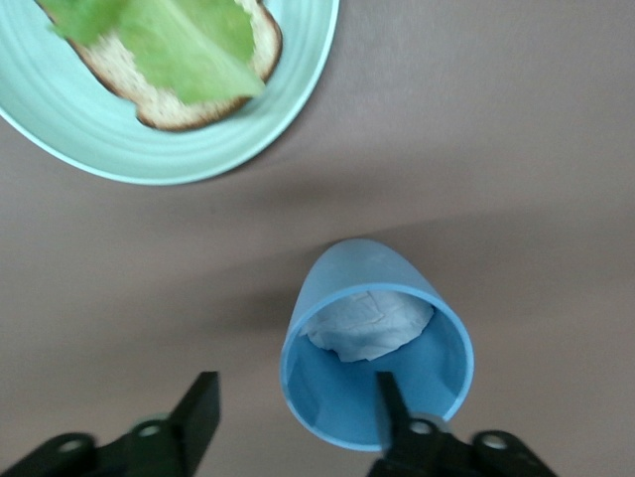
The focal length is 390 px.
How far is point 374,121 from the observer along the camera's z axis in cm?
22.9

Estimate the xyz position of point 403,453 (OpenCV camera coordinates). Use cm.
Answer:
(2.1, 5.4, 9.8)

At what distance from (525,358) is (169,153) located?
27.6cm

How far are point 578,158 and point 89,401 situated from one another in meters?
0.378

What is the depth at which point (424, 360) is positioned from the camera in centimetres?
19.7

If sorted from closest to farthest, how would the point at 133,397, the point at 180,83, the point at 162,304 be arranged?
the point at 180,83, the point at 162,304, the point at 133,397

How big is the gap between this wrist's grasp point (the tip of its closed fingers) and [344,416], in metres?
0.033

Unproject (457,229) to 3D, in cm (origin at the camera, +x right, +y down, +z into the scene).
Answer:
(8.8, -0.9, 24.7)

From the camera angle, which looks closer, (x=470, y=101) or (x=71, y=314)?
(x=470, y=101)

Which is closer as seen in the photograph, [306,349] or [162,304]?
[306,349]

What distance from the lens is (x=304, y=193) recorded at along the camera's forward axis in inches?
9.49

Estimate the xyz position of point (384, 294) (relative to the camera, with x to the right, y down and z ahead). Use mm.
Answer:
(33, 27, 198)

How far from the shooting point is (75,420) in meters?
0.292

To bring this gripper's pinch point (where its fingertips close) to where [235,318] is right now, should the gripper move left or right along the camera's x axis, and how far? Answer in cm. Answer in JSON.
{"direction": "left", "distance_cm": 4.8}

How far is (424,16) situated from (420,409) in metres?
0.206

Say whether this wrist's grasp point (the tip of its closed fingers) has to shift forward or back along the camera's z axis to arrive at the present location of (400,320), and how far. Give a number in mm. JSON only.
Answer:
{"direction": "forward", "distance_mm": 42}

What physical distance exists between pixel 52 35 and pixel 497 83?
25.0 cm

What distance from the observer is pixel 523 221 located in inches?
9.67

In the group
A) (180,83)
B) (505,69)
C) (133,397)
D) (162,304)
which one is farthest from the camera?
(133,397)

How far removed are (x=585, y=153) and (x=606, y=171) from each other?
0.019 meters

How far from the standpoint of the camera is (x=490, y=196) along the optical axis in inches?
9.49

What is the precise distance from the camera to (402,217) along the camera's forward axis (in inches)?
9.65

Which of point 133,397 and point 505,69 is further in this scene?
point 133,397

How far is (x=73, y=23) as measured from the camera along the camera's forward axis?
7.17 inches

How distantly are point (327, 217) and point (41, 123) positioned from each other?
17.0 cm

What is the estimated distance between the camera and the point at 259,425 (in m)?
0.293

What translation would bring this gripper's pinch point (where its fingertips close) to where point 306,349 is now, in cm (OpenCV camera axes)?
(0.3, -0.7, 3.5)
